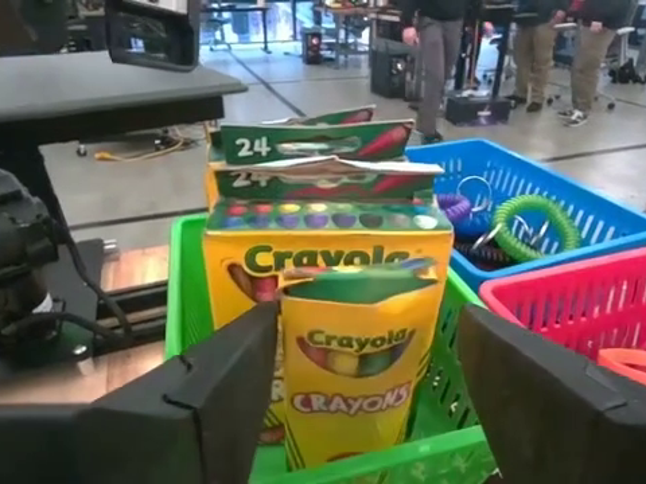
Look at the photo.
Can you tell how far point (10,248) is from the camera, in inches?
13.0 inches

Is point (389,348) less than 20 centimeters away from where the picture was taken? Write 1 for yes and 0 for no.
1

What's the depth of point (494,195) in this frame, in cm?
30.7 centimeters

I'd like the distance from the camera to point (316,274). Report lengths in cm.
10.2 centimeters

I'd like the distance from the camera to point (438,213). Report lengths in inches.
5.2 inches

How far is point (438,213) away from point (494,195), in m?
0.198 meters

